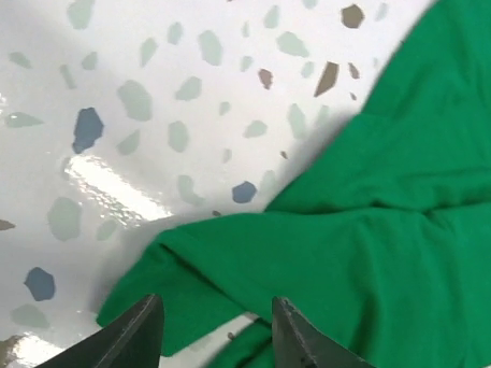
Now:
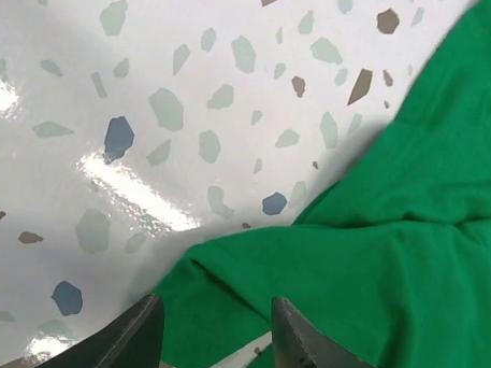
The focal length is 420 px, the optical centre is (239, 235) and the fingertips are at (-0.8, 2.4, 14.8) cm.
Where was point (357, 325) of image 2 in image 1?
[326, 309]
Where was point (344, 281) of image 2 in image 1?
[312, 266]
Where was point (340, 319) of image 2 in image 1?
[309, 303]
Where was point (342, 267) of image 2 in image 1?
[310, 252]
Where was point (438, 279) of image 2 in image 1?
[405, 264]
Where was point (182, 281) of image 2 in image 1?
[153, 266]
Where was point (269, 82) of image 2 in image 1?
[236, 74]
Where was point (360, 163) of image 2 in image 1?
[328, 152]
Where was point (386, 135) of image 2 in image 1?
[353, 125]
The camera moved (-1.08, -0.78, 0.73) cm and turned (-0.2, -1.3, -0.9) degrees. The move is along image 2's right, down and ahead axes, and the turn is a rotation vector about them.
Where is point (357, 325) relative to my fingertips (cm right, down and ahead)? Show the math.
Same point in image 1: (326, 309)
Lens distortion: small
Corrected for the turn = (326, 309) rotated by (0.2, 1.3, 0.9) degrees = (335, 309)
Shift in x = 335 - 357 = -22 px
Pixels from centre = 335 - 239 = 96 px
Depth = (focal length × move right - pixels from centre × move ahead) / shift = (420 × (-1.08) - 96 × 0.73) / (-22) = (-453.6 - 70.08) / (-22) = -523.68 / (-22) = 23.8 cm
Right of the camera = (x - centre x) × depth / focal length = (357 - 239) × 23.8 / 420 = 6.7 cm
Down from the camera = (y - centre y) × depth / focal length = (325 - 235) × 23.8 / 420 = 5.1 cm
Offset = (right, down, depth) - fingertips = (6.7, 5.1, 23.8) - (-0.8, 2.4, 14.8) = (7.5, 2.7, 9.0) cm
Between the fingers? no
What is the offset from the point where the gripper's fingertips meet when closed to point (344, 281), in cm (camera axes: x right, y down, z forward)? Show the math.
Same point in image 1: (312, 266)
Lens distortion: small
Corrected for the turn = (312, 266) rotated by (0.2, 1.3, 0.9) degrees = (321, 266)
Shift in x = 321 - 344 = -23 px
Pixels from centre = 321 - 239 = 82 px
Depth = (focal length × move right - pixels from centre × move ahead) / shift = (420 × (-1.08) - 82 × 0.73) / (-23) = (-453.6 - 59.86) / (-23) = -513.46 / (-23) = 22.3 cm
Right of the camera = (x - centre x) × depth / focal length = (344 - 239) × 22.3 / 420 = 5.6 cm
Down from the camera = (y - centre y) × depth / focal length = (281 - 235) × 22.3 / 420 = 2.4 cm
Offset = (right, down, depth) - fingertips = (5.6, 2.4, 22.3) - (-0.8, 2.4, 14.8) = (6.4, 0.0, 7.5) cm
Between the fingers? no
